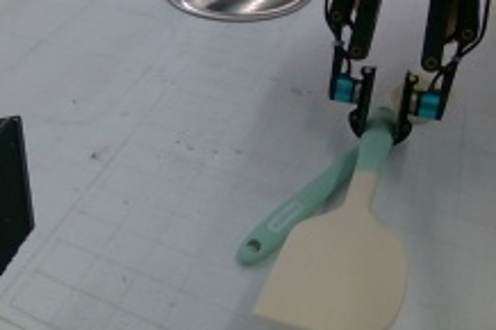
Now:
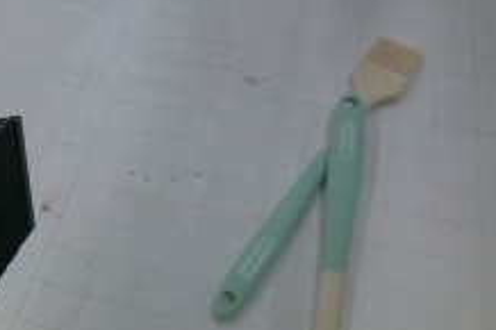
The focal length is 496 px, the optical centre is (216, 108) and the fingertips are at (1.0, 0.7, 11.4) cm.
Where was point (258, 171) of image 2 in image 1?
[293, 156]
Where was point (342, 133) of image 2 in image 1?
[373, 135]
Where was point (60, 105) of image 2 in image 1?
[122, 85]
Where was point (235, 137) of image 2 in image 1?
[275, 129]
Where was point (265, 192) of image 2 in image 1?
[297, 172]
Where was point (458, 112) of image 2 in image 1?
[485, 139]
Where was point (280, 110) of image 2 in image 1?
[320, 115]
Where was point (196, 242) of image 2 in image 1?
[229, 201]
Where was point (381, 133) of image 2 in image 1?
[410, 144]
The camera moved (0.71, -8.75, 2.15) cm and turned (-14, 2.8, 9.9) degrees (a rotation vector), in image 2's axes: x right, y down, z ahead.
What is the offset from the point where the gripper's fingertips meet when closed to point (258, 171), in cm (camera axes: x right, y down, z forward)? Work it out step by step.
Match in image 1: (293, 156)
Lens distortion: small
With the camera's turn undone = (293, 156) rotated by (14, -2.8, -9.9) degrees = (266, 23)
Shift in y = 23 - 171 = -148 px
Pixels from centre = 23 - 108 = -85 px
Depth = (focal length · move down - pixels from centre · move ahead) / shift = (496 · (-8.75) - (-85) · 2.15) / (-148) = (-4340 - (-182.75)) / (-148) = -4157.25 / (-148) = 28.1 cm
Right of the camera = (x - centre x) · depth / focal length = (258 - 216) · 28.1 / 496 = 2.4 cm
Down from the camera = (y - centre y) · depth / focal length = (171 - 108) · 28.1 / 496 = 3.6 cm
From the fingertips = (right, down, depth) - fingertips = (2.4, 3.6, 28.1) - (1.0, 0.7, 11.4) = (1.4, 2.9, 16.7) cm
Would the fingertips close on that exact spot? no
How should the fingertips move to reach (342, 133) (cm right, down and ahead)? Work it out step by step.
Match in image 1: (373, 135)
Lens distortion: small
With the camera's turn undone = (373, 135) rotated by (14, -2.8, -9.9) degrees = (342, -12)
Shift in y = -12 - 133 = -145 px
Pixels from centre = -12 - 108 = -120 px
Depth = (focal length · move down - pixels from centre · move ahead) / shift = (496 · (-8.75) - (-120) · 2.15) / (-145) = (-4340 - (-258)) / (-145) = -4082 / (-145) = 28.2 cm
Right of the camera = (x - centre x) · depth / focal length = (342 - 216) · 28.2 / 496 = 7.2 cm
Down from the camera = (y - centre y) · depth / focal length = (133 - 108) · 28.2 / 496 = 1.4 cm
From the fingertips = (right, down, depth) - fingertips = (7.2, 1.4, 28.2) - (1.0, 0.7, 11.4) = (6.2, 0.7, 16.8) cm
Would the fingertips close on that exact spot? no
